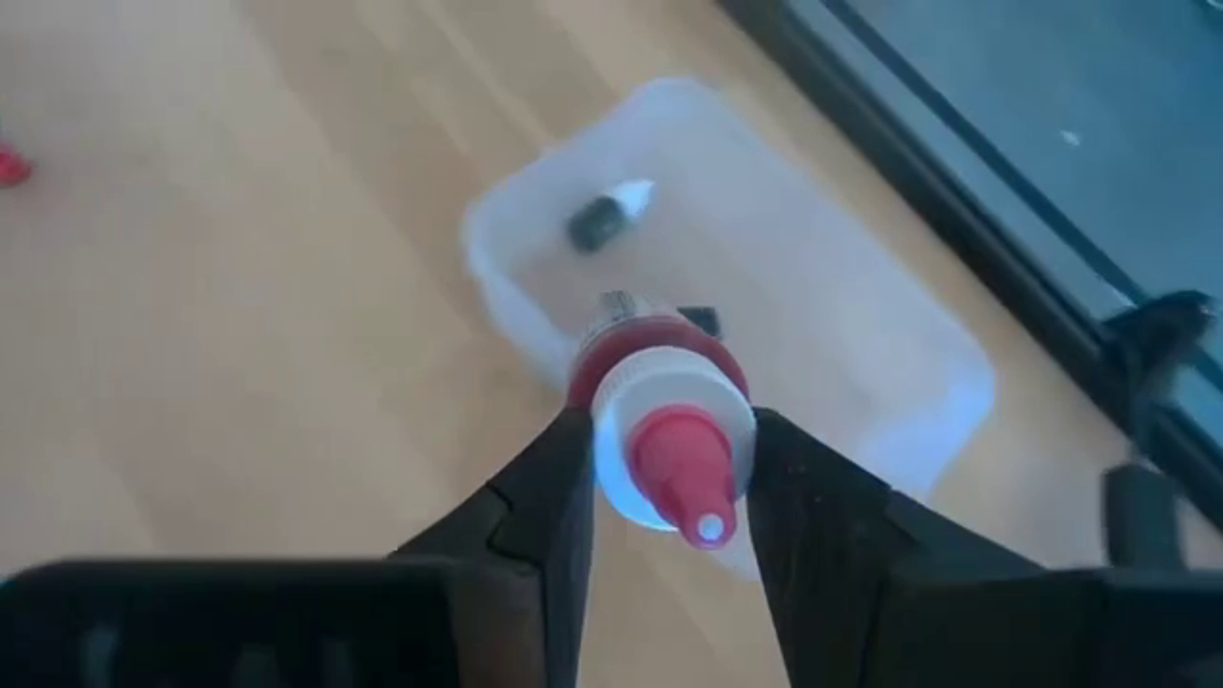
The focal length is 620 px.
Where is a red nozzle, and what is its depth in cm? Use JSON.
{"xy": [681, 471], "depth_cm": 8.5}
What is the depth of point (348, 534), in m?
0.235
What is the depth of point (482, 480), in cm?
25.2
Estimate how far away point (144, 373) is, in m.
0.240
